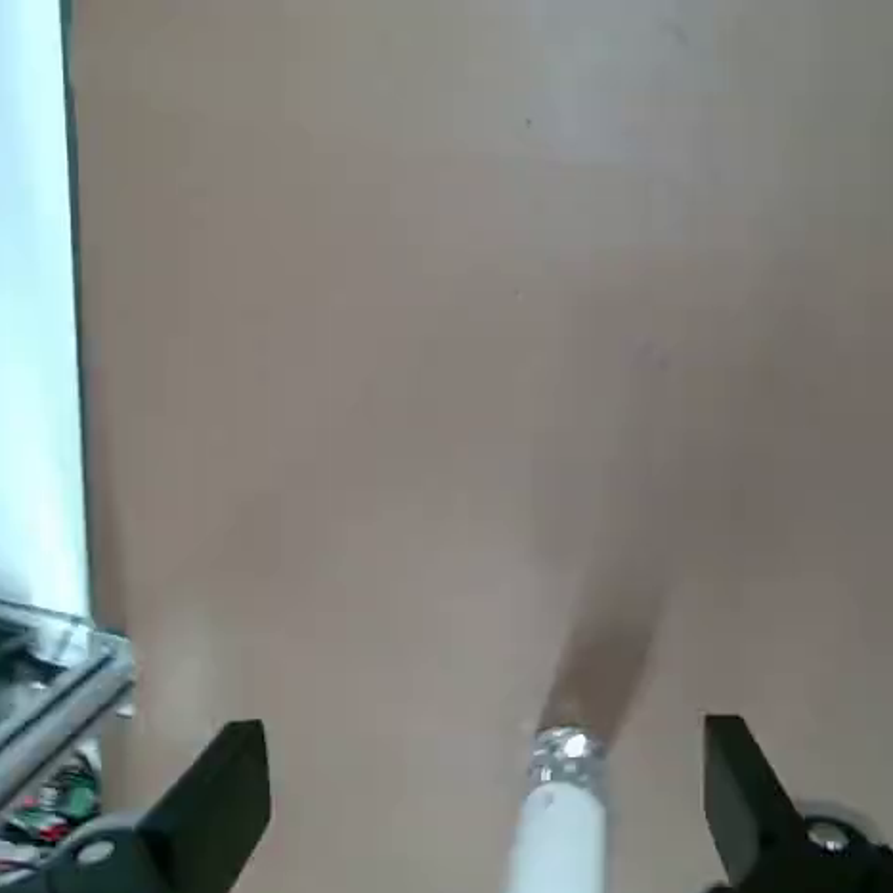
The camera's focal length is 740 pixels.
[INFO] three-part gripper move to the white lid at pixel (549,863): Right by 0.7 in, then down by 8.8 in, then forward by 10.7 in
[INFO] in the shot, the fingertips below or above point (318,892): Above
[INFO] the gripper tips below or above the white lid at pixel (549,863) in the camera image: Above
